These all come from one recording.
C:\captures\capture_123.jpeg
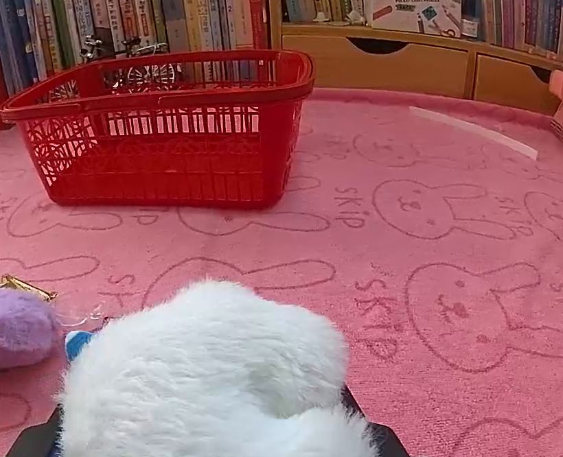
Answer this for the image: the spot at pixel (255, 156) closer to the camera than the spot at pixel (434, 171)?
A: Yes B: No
A
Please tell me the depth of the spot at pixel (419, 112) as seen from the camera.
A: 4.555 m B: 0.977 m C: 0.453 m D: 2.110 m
C
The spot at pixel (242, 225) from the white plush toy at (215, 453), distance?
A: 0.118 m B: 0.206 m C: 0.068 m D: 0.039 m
B
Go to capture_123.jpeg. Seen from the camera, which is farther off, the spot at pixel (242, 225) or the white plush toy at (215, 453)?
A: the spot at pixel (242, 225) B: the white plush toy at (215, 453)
A
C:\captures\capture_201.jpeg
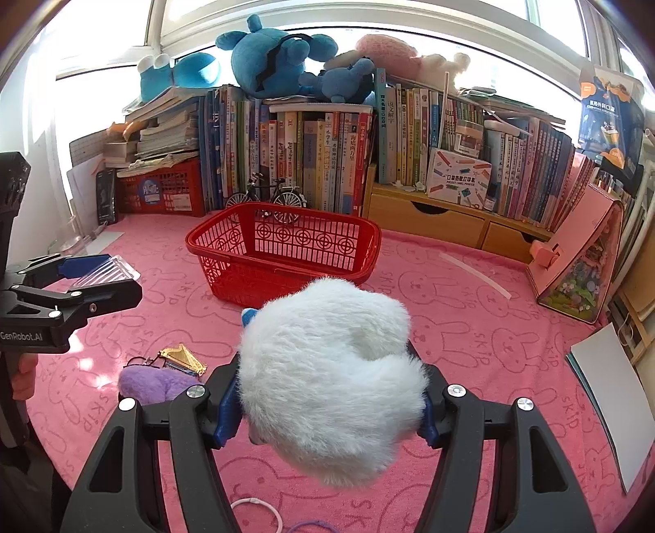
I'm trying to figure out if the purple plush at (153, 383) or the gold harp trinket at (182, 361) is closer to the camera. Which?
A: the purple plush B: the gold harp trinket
A
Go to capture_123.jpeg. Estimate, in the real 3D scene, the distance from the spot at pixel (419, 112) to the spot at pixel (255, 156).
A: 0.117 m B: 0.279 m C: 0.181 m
B
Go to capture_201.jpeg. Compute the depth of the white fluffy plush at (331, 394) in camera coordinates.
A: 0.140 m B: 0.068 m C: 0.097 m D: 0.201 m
B
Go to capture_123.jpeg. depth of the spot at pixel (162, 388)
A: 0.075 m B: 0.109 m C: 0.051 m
A
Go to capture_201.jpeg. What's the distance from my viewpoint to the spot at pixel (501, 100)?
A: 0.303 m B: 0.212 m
A
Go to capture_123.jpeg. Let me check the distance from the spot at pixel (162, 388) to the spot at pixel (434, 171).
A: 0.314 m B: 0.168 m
A
